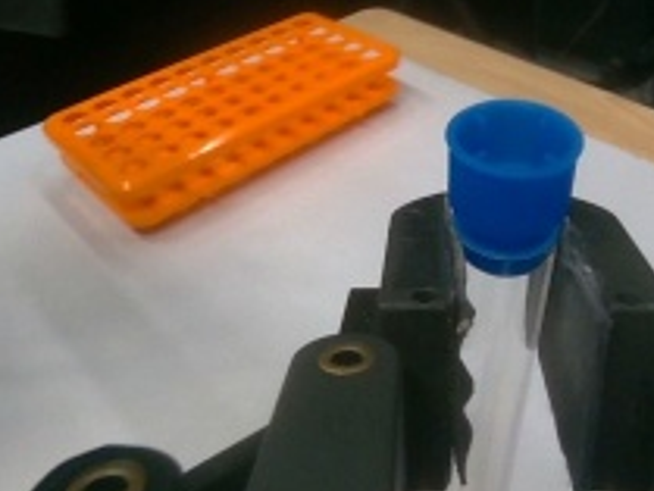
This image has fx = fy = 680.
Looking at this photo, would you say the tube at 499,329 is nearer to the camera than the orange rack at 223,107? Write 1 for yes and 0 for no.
1
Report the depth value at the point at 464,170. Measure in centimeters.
approx. 6.9 centimeters
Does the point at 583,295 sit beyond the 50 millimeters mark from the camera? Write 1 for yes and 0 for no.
1
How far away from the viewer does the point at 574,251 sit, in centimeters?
approx. 8.0 centimeters
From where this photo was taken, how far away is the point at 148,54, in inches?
approx. 49.5 inches
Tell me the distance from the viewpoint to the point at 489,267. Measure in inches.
approx. 3.0 inches
